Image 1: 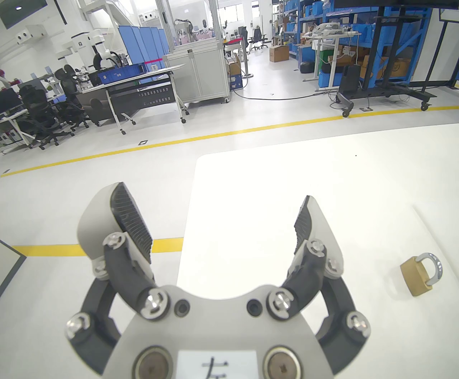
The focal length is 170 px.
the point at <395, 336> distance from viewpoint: 0.6 ft
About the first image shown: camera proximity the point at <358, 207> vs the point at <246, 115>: the point at <358, 207>
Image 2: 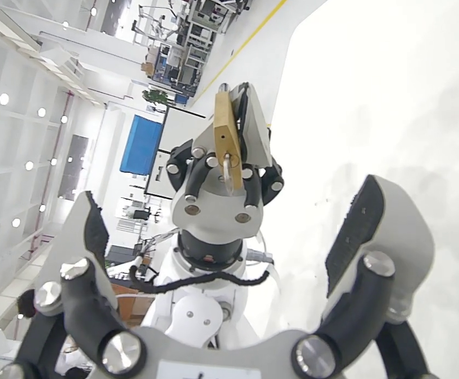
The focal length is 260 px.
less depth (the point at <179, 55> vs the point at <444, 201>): the point at <444, 201>
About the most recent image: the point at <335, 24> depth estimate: 1.4 ft
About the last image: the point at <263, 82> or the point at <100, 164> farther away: the point at <100, 164>
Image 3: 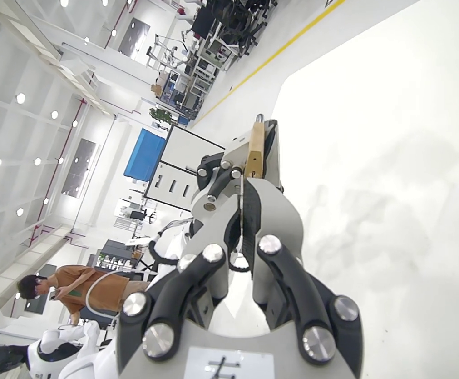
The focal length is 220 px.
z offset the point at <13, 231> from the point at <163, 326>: 16.7 ft
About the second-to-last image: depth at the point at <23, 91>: 15.6 ft
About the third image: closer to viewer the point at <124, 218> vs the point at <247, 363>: the point at <247, 363>
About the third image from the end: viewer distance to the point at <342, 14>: 8.8 ft
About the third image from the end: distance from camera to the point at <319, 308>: 0.7 ft
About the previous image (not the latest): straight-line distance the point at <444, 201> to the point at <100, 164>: 21.7 ft
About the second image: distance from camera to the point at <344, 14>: 1.3 ft
